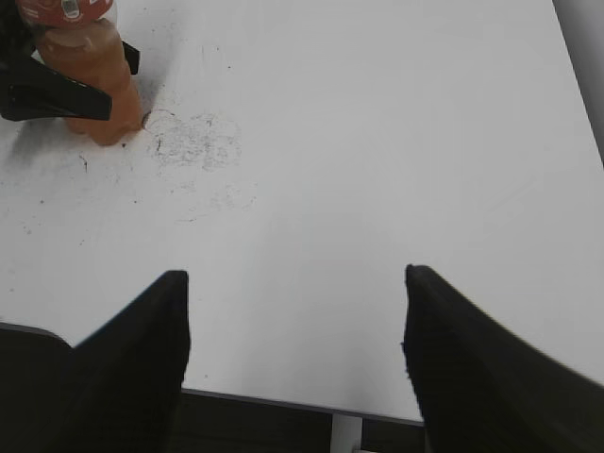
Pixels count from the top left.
Is the bottle leftward or rightward of the gripper? Reply in plain English.
Pretty sure it's left.
In the eye-in-hand camera, how far vertically is the bottle from the gripper's approach line? Round it. Reply in plain English.
I'd say 5cm up.
What forward advance puts the fingertips level with the bottle? Round it. Reply in plain English.
Close to 22cm.
